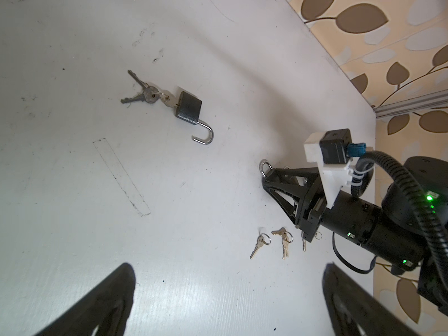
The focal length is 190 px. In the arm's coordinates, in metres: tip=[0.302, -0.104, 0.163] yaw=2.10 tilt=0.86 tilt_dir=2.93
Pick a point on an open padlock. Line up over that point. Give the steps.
Open padlock: at (189, 108)
Where the gripper would land: (144, 229)
Gap right in the picture: about 0.041 m
Gap up in the picture: about 0.141 m
Picture right, in the arm's axes = (cos(yaw), sin(yaw)) = (cos(2.10), sin(2.10)) = (-0.505, 0.863)
Picture up, in the arm's axes = (-sin(yaw), cos(yaw)) = (-0.863, -0.505)
Move = gap right * picture right + gap up * picture up = 0.041 * (-0.505, 0.863) + 0.141 * (-0.863, -0.505) = (-0.142, -0.036) m
Target = tip + move = (0.302, -0.104) + (-0.142, -0.036) = (0.160, -0.140) m
Length of the move = sqrt((-0.142)^2 + (-0.036)^2) = 0.146 m
Lined up before moving (within 0.02 m)? 0.146 >= 0.02, so no
